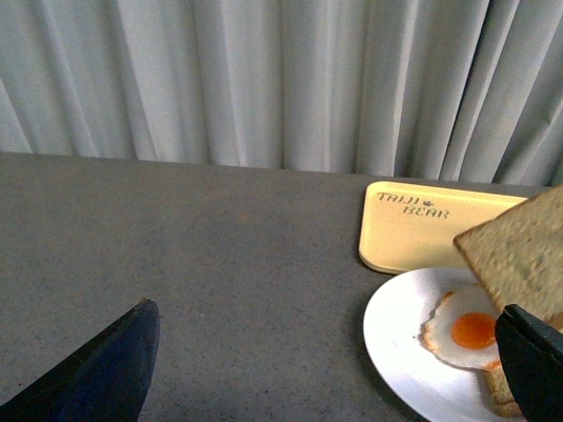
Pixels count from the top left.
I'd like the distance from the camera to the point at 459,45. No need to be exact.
58 cm
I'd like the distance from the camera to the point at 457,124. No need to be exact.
66 cm
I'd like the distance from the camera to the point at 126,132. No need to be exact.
76 cm
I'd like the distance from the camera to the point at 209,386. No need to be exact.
36 cm
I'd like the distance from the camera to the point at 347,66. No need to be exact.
66 cm
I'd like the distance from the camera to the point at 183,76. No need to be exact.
70 cm
